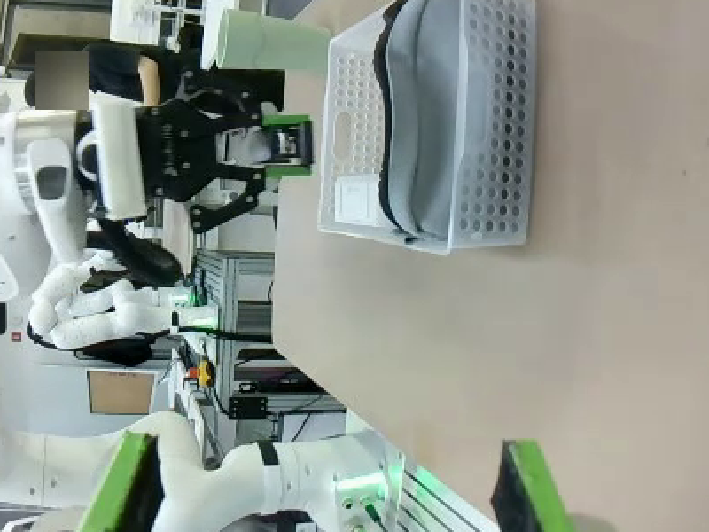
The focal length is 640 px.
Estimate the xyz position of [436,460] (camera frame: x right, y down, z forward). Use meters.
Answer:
(0.080, 0.184, 0.587)

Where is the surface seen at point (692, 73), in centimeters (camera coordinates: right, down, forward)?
(19.5, -10.7, 31.9)

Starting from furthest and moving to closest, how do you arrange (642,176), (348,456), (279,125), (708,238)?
(348,456), (279,125), (642,176), (708,238)

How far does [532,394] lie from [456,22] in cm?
27.9

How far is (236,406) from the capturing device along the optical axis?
7.882ft

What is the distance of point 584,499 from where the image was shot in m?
0.39

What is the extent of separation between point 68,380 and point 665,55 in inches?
213.85

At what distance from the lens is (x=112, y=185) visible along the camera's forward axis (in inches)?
15.12

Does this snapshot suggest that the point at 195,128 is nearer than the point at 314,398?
Yes

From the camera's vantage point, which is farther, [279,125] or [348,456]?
[348,456]

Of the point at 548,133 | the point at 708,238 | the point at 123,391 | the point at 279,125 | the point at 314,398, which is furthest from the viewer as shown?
the point at 123,391

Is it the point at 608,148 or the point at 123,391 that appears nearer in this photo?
the point at 608,148

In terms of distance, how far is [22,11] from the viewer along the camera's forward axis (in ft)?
16.50

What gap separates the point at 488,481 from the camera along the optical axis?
504 mm

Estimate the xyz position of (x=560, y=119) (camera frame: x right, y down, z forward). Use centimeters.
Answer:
(14.9, -10.3, 43.4)

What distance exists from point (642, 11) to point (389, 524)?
817 mm

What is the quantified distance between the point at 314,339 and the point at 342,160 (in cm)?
32.6

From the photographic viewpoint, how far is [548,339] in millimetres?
443

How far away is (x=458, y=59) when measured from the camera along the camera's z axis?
443 mm

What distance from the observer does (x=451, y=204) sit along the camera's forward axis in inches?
17.77

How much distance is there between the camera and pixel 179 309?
8.450 ft

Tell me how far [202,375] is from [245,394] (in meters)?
0.19

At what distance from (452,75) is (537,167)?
0.09m
